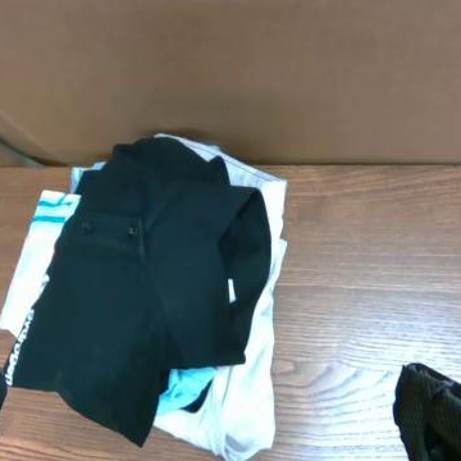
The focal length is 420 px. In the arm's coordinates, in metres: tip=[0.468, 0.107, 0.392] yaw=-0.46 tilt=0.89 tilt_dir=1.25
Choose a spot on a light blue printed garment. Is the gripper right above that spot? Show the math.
Light blue printed garment: pixel (51, 211)
Going straight down, the gripper lands at: (261, 410)
Gap right in the image ≈ -0.208 m
Gap up in the image ≈ 0.195 m
Image right, in the arm's axes = (cos(yaw), sin(yaw)) = (cos(-0.46), sin(-0.46)) = (0.896, -0.444)
Image up, in the arm's axes = (-sin(yaw), cos(yaw)) = (0.444, 0.896)
Move = gap right × image right + gap up × image up = -0.208 × (0.896, -0.444) + 0.195 × (0.444, 0.896) = (-0.100, 0.267) m
Goal = tip + move = (0.468, 0.107) + (-0.100, 0.267) = (0.368, 0.374) m
Length of the move = √((-0.100)² + 0.267²) = 0.285 m
Lined up (within 0.02 m)? 0.285 ≥ 0.02, so no
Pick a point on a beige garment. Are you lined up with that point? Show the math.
Beige garment: pixel (245, 392)
Going straight down, the gripper lands at: (261, 410)
Gap right in the image ≈ -0.015 m
Gap up in the image ≈ 0.017 m
Image right, in the arm's axes = (cos(yaw), sin(yaw)) = (cos(-0.46), sin(-0.46)) = (0.896, -0.444)
Image up, in the arm's axes = (-sin(yaw), cos(yaw)) = (0.444, 0.896)
Move = gap right × image right + gap up × image up = -0.015 × (0.896, -0.444) + 0.017 × (0.444, 0.896) = (-0.006, 0.022) m
Goal = tip + move = (0.468, 0.107) + (-0.006, 0.022) = (0.462, 0.129) m
Length of the move = √((-0.006)² + 0.022²) = 0.023 m
Lined up (within 0.02 m)? 0.023 ≥ 0.02, so no
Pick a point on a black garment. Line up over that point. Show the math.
Black garment: pixel (147, 295)
Going straight down, the gripper lands at: (261, 410)
Gap right in the image ≈ -0.079 m
Gap up in the image ≈ 0.083 m
Image right, in the arm's axes = (cos(yaw), sin(yaw)) = (cos(-0.46), sin(-0.46)) = (0.896, -0.444)
Image up, in the arm's axes = (-sin(yaw), cos(yaw)) = (0.444, 0.896)
Move = gap right × image right + gap up × image up = -0.079 × (0.896, -0.444) + 0.083 × (0.444, 0.896) = (-0.034, 0.109) m
Goal = tip + move = (0.468, 0.107) + (-0.034, 0.109) = (0.434, 0.216) m
Length of the move = √((-0.034)² + 0.109²) = 0.114 m
Lined up before the move (within 0.02 m)? 0.114 ≥ 0.02, so no
